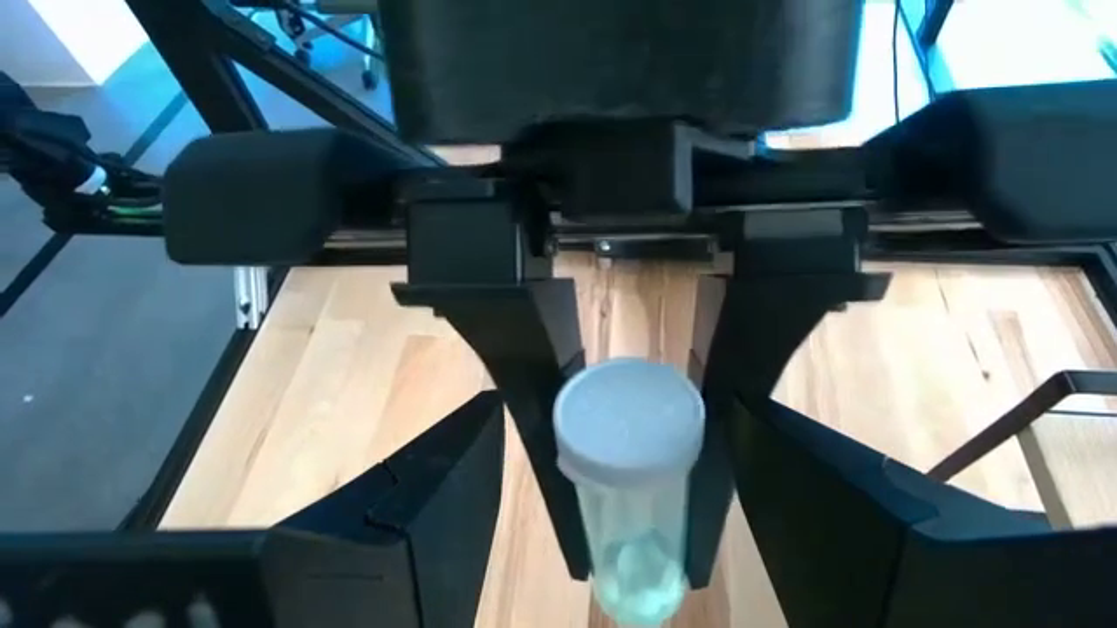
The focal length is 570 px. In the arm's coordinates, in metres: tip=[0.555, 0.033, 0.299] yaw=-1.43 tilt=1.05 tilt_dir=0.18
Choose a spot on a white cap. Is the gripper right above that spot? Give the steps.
White cap: at (630, 463)
Where the gripper would land: (623, 411)
Error right in the picture ≈ 0.001 m
Error up in the picture ≈ -0.014 m
Picture right, in the arm's axes = (cos(yaw), sin(yaw)) = (cos(-1.43), sin(-1.43)) = (0.140, -0.990)
Picture up, in the arm's axes = (-sin(yaw), cos(yaw)) = (0.990, 0.140)
Move = error right * picture right + error up * picture up = 0.001 * (0.140, -0.990) + (-0.014) * (0.990, 0.140) = (-0.014, -0.003) m
Goal = tip + move = (0.555, 0.033) + (-0.014, -0.003) = (0.541, 0.030) m
Distance to move = sqrt((-0.014)^2 + (-0.003)^2) = 0.014 m
Lined up (within 0.02 m)? 0.014 < 0.02, so yes
